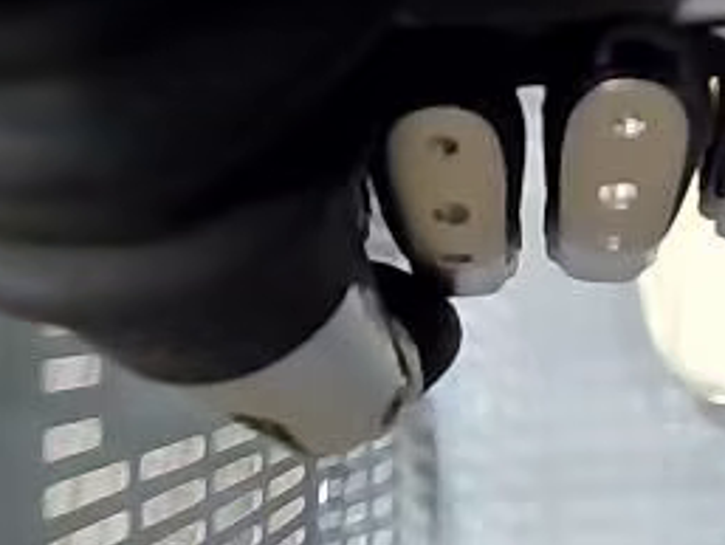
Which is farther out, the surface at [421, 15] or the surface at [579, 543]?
The surface at [579, 543].
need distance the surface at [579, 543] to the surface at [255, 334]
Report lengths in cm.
Approx. 33.2 cm.
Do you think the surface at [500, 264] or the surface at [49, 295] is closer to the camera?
The surface at [49, 295].
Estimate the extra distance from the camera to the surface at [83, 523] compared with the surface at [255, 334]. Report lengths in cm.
Approx. 16.8 cm.
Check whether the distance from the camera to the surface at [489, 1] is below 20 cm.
Yes.
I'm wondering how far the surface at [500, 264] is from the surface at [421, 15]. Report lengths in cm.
Approx. 3.5 cm.
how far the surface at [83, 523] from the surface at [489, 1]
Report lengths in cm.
Approx. 21.5 cm.
